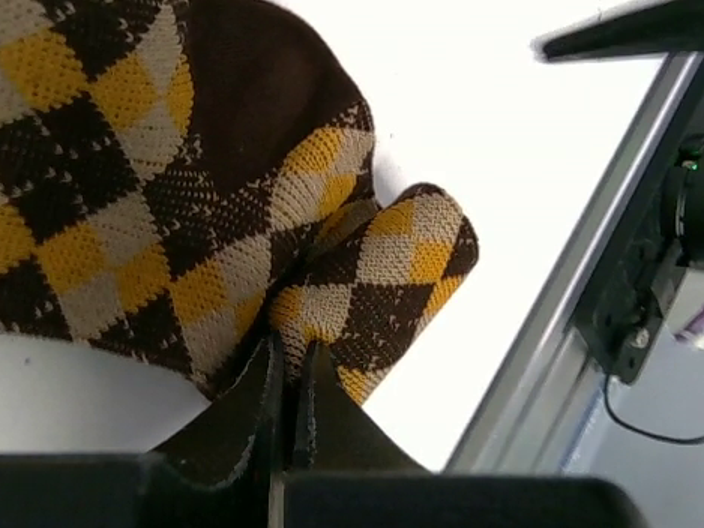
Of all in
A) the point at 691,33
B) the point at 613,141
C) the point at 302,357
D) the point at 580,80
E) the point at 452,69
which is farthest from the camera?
the point at 613,141

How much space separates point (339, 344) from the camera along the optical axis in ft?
0.467

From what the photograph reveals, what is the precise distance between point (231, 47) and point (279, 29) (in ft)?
0.049

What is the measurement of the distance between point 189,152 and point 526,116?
15.3cm

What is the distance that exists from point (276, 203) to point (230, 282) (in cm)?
2.2

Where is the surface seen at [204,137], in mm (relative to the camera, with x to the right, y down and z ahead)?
(-33, -28, 130)

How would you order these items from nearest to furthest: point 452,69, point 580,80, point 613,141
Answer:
point 452,69, point 580,80, point 613,141

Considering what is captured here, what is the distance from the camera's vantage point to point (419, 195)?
153 millimetres

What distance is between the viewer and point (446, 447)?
0.233 meters

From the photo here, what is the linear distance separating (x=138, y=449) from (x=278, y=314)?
0.170ft

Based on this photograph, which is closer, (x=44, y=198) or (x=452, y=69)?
(x=44, y=198)

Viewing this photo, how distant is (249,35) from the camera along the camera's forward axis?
139mm

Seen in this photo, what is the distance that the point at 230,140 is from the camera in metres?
0.133

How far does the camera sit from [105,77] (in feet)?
0.371

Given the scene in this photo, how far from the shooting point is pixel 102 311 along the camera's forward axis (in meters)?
0.123

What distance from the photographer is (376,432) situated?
8.7 cm

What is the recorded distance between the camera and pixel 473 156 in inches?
8.61

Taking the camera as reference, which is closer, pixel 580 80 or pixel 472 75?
pixel 472 75

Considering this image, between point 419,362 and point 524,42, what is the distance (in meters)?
0.128

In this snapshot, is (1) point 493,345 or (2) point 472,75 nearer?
(2) point 472,75

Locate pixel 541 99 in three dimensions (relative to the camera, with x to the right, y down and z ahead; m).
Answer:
(0.076, -0.066, 0.241)

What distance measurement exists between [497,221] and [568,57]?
117 mm

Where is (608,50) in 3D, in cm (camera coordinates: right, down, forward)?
(4.7, -4.0, 11.2)
